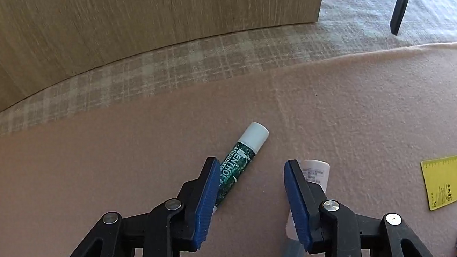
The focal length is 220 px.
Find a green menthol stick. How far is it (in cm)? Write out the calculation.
Position in the image: (242, 164)
Edges: (226, 157), (244, 170)
Apparent size = √((244 - 226)² + (170 - 157)²) = 22 px
True size ≈ 1.5 cm
Depth = focal length · true size / apparent size = 220 · 1.5 / 22 = 15.0 cm
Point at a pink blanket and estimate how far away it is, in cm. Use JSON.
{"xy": [356, 114], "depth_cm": 17.1}
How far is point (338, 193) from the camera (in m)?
0.143
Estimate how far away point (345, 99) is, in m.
0.177
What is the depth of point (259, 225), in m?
0.133
